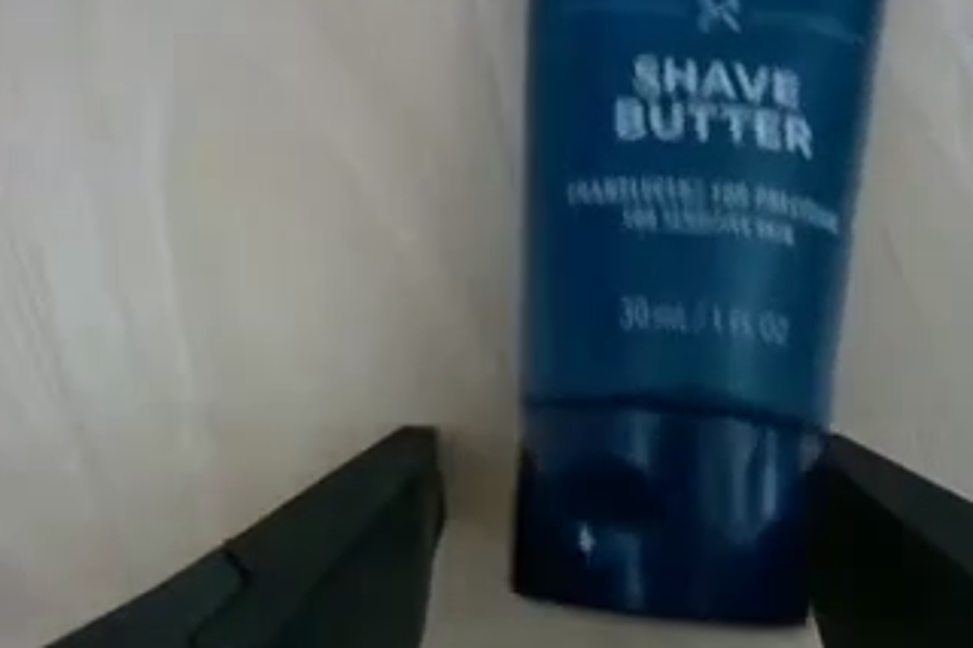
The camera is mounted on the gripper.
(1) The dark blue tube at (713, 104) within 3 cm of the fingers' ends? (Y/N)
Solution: N.
